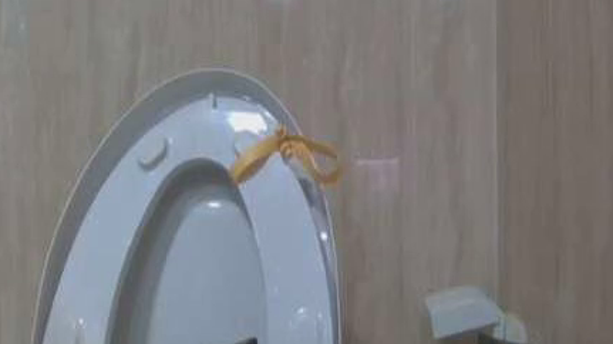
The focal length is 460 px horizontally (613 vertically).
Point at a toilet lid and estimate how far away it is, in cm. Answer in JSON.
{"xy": [175, 263], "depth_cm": 63.3}
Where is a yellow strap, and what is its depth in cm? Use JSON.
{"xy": [299, 147], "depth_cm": 61.3}
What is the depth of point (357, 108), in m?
0.893
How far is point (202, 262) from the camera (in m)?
0.635
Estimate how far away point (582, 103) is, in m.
0.557
